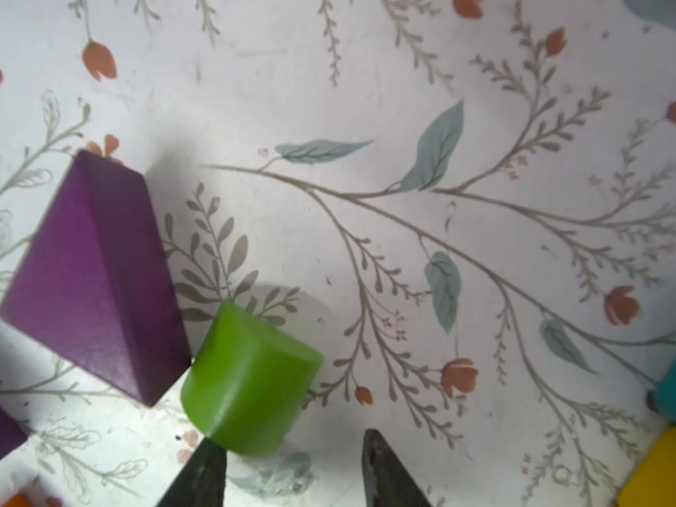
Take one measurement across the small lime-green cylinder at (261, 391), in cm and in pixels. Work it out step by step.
Actual size: about 3.4 cm
Opposite edges: (195, 358), (300, 411)
Apparent size = sqrt((300 - 195)^2 + (411 - 358)^2) = 118 px
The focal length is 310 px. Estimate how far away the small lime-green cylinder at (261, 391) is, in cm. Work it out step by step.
Depth = focal length * actual size / apparent size = 310 * 3.4 / 118 = 8.9 cm
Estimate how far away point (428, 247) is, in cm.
9.7
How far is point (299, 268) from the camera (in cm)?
9.8
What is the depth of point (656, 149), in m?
0.09
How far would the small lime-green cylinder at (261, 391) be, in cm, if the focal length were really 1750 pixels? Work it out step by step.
Depth = focal length * actual size / apparent size = 1750 * 3.4 / 118 = 50.4 cm
